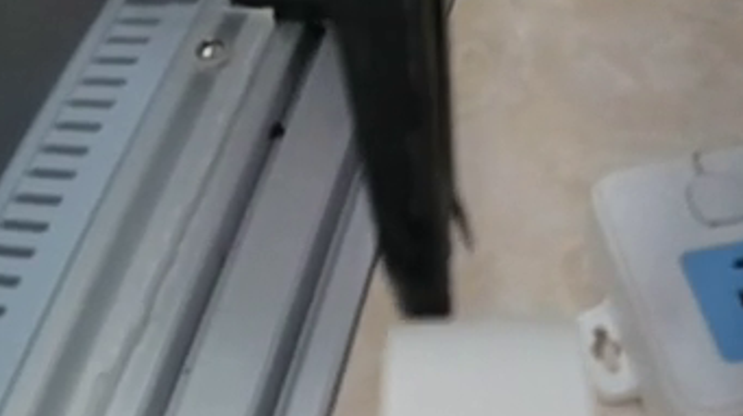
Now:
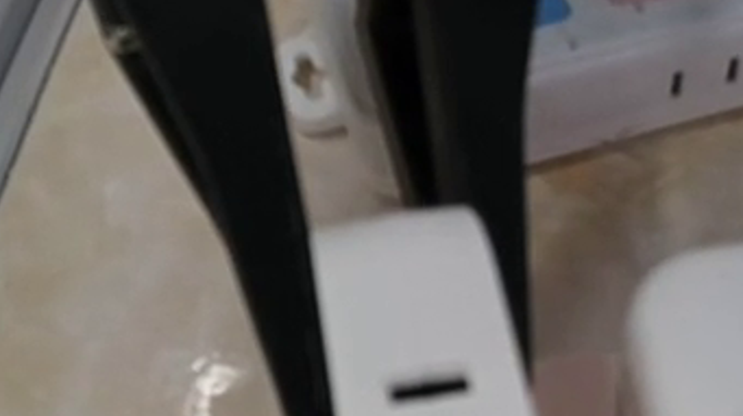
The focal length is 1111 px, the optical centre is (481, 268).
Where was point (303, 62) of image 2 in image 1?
[600, 332]
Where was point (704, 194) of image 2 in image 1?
out of view
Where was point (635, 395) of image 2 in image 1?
out of view
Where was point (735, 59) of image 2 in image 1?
out of view
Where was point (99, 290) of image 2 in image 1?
out of view
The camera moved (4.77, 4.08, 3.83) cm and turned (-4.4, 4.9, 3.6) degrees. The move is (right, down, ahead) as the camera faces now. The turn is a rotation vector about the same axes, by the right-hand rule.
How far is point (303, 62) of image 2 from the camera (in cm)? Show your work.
Match in image 1: (600, 332)
Lens distortion: small
Corrected for the turn = (600, 332) rotated by (4.4, -4.9, -3.6) degrees = (506, 242)
Disparity in x = 506 - 303 = 203 px
Pixels from centre = 506 - 481 = 25 px
Depth = (focal length × move right - pixels from centre × move ahead) / disparity = (1111 × 4.77 - 25 × 3.83) / 203 = (5299.47 - 95.75) / 203 = 5203.72 / 203 = 25.6 cm
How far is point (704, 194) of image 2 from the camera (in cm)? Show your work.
Match in image 1: out of view, so can't triangulate
Depth by eye ≈ 23.1 cm
